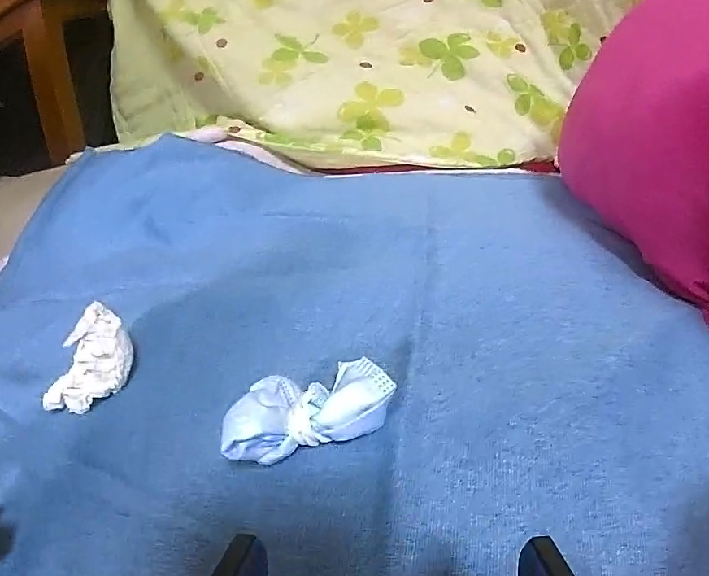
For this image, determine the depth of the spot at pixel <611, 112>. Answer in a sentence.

The camera sees the spot at pixel <611, 112> at a depth of 39.8 centimetres.

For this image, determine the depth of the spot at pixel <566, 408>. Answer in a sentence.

The camera sees the spot at pixel <566, 408> at a depth of 23.6 centimetres.

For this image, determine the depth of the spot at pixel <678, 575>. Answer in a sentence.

The camera sees the spot at pixel <678, 575> at a depth of 14.7 centimetres.

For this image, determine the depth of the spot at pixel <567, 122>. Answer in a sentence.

The camera sees the spot at pixel <567, 122> at a depth of 52.5 centimetres.

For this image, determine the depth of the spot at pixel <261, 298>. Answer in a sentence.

The camera sees the spot at pixel <261, 298> at a depth of 37.1 centimetres.

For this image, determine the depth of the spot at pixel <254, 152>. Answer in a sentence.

The camera sees the spot at pixel <254, 152> at a depth of 66.7 centimetres.

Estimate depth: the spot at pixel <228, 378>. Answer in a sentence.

In this image, the depth of the spot at pixel <228, 378> is roughly 29.3 centimetres.

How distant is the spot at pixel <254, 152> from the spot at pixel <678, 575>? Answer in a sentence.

The 3D distance between the spot at pixel <678, 575> and the spot at pixel <254, 152> comes to 65.9 centimetres.

